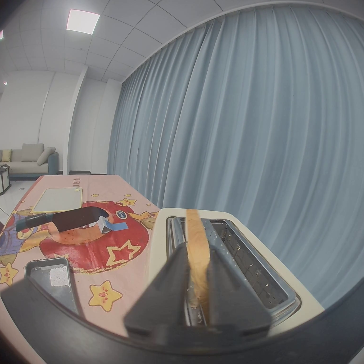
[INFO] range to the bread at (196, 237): 3.2 inches.
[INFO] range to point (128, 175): 83.1 inches.
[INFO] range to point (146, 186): 63.1 inches.
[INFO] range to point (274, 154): 23.1 inches.
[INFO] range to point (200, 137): 38.9 inches.
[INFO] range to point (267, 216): 24.6 inches.
